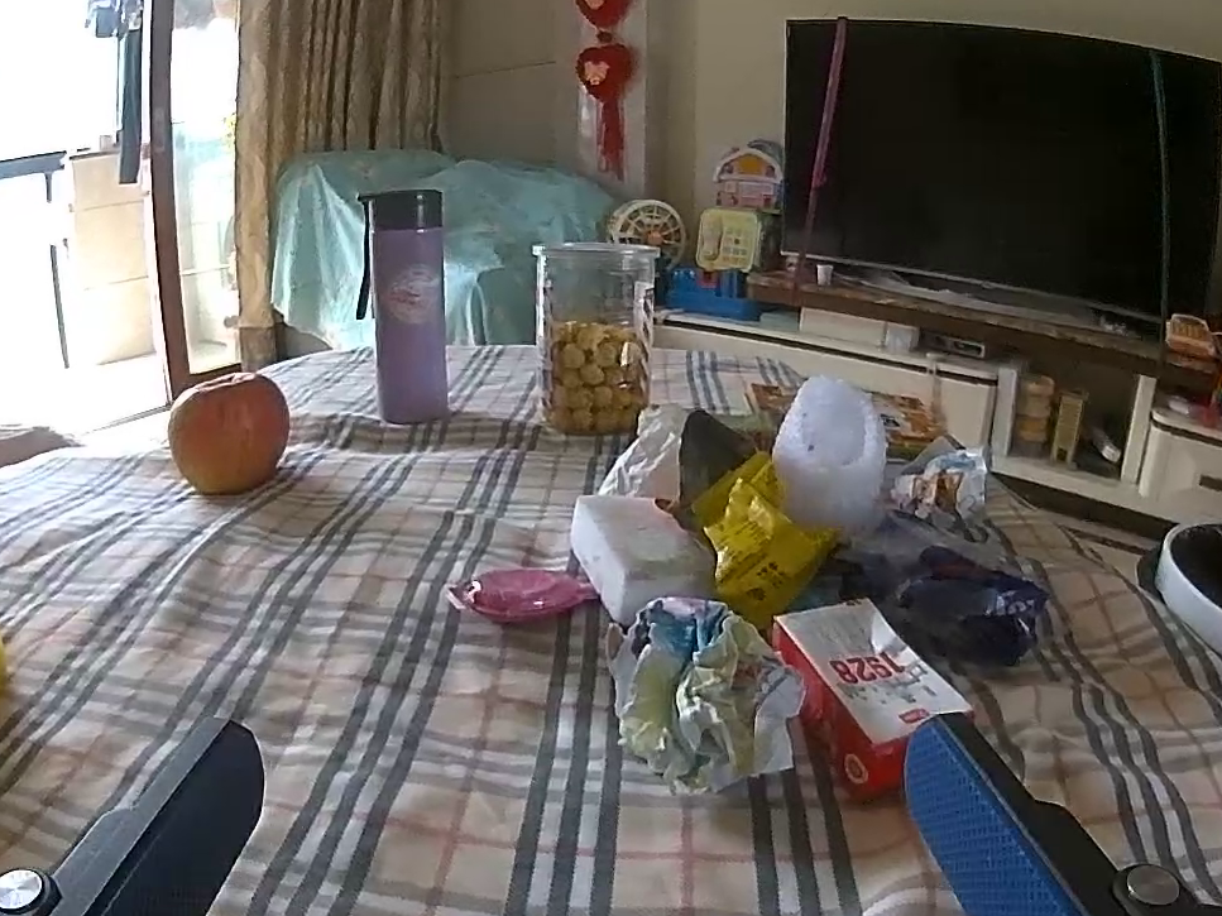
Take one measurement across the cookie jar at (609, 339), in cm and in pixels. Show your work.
True size ≈ 9.0 cm
Endpoints: (536, 339), (651, 339)
Size in pixels = 651 - 536 = 115 px
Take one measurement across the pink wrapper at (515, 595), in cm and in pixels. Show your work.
True size ≈ 6.7 cm
Endpoints: (456, 601), (592, 589)
Size in pixels = √((592 - 456)² + (601 - 589)²) = 137 px
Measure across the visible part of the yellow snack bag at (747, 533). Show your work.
True size ≈ 6.9 cm
Endpoints: (709, 488), (799, 593)
Size in pixels = √((799 - 709)² + (593 - 488)²) = 138 px
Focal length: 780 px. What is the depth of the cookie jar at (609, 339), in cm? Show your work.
Distance = focal length · true size / size in pixels = 780 · 9.0 / 115 = 61.0 cm
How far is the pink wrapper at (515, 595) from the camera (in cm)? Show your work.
Distance = focal length · true size / size in pixels = 780 · 6.7 / 137 = 38.1 cm
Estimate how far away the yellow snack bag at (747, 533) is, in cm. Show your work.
Distance = focal length · true size / size in pixels = 780 · 6.9 / 138 = 39.0 cm
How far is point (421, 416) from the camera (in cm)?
63.3
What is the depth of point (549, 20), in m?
2.341
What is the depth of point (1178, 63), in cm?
121.2
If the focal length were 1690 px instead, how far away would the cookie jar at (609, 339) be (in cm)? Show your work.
Distance = focal length · true size / size in pixels = 1690 · 9.0 / 115 = 132.3 cm
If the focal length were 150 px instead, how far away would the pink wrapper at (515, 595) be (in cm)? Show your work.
Distance = focal length · true size / size in pixels = 150 · 6.7 / 137 = 7.3 cm
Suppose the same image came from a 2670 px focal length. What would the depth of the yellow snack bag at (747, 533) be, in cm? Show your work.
Distance = focal length · true size / size in pixels = 2670 · 6.9 / 138 = 133.5 cm
